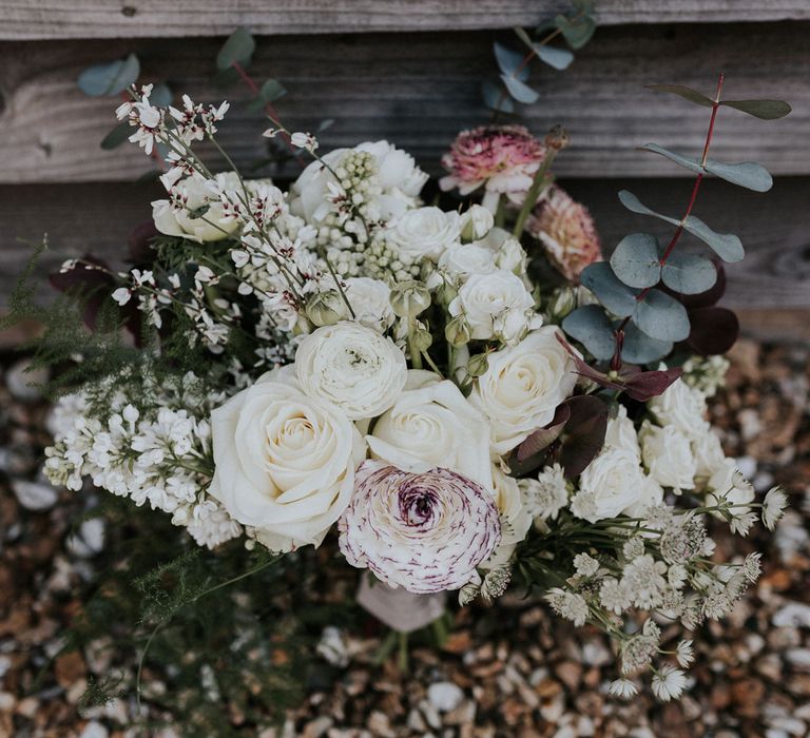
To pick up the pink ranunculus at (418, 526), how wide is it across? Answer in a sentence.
The breadth of the pink ranunculus at (418, 526) is about 2.8 inches.
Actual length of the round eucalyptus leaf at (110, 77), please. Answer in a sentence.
Measured end to end, the round eucalyptus leaf at (110, 77) is approximately 1.5 inches.
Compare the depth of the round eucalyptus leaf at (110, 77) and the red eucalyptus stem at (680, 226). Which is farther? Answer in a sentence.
Of the round eucalyptus leaf at (110, 77) and the red eucalyptus stem at (680, 226), the more remote from the camera is the round eucalyptus leaf.
